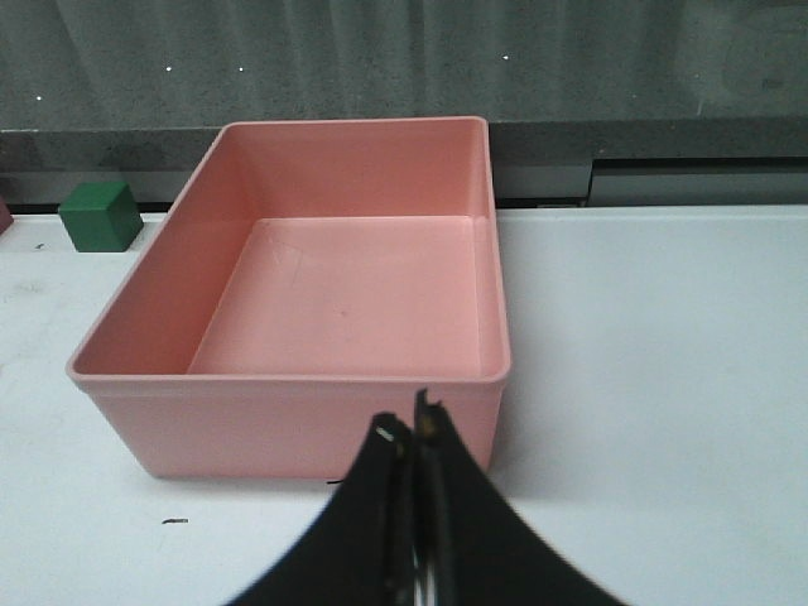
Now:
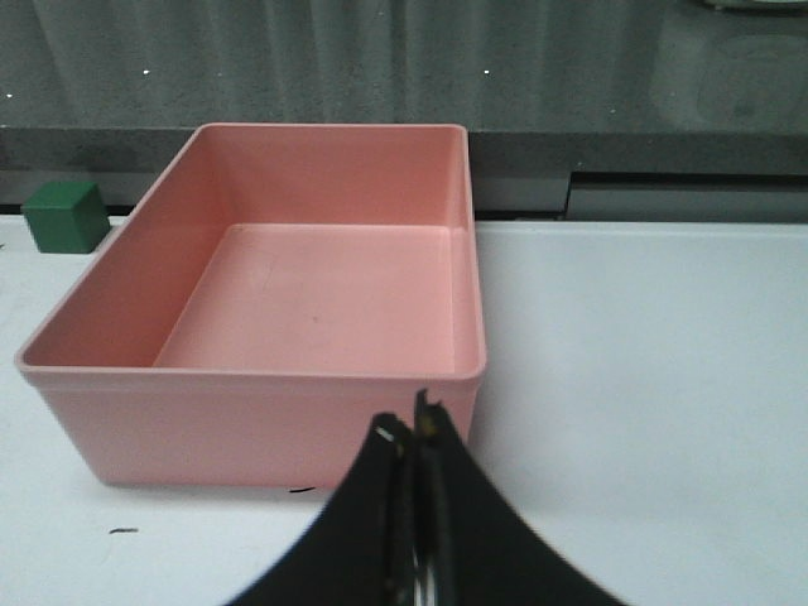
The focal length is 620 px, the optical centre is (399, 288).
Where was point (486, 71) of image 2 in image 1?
[506, 56]
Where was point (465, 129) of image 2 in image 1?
[485, 120]
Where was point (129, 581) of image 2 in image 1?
[180, 570]
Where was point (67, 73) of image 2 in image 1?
[93, 73]
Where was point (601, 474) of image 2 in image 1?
[625, 463]
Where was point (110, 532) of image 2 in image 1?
[163, 522]
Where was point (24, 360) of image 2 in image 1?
[75, 369]
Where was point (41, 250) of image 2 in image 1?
[78, 249]
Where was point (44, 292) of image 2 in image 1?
[84, 291]
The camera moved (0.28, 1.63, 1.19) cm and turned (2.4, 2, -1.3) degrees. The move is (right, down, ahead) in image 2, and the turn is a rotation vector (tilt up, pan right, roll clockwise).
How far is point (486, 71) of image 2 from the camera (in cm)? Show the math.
In image 1: (506, 56)
Lens distortion: small
Corrected for the turn = (506, 56) rotated by (-2.4, -2, 1.3) degrees = (487, 89)
Disparity in y = 89 − 71 = 18 px
Pixels from centre = 89 − 288 = -199 px
Depth = (focal length × move down − pixels from centre × move ahead) ÷ disparity = (620 × 1.63 − (-199) × 1.19) ÷ 18 = (1010.6 − (-236.81)) ÷ 18 = 1247.41 ÷ 18 = 69.3 cm
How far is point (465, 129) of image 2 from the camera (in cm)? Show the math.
In image 1: (485, 120)
Lens distortion: small
Corrected for the turn = (485, 120) rotated by (-2.4, -2, 1.3) degrees = (466, 150)
Disparity in y = 150 − 129 = 21 px
Pixels from centre = 150 − 288 = -138 px
Depth = (focal length × move down − pixels from centre × move ahead) ÷ disparity = (620 × 1.63 − (-138) × 1.19) ÷ 21 = (1010.6 − (-164.22)) ÷ 21 = 1174.82 ÷ 21 = 55.9 cm
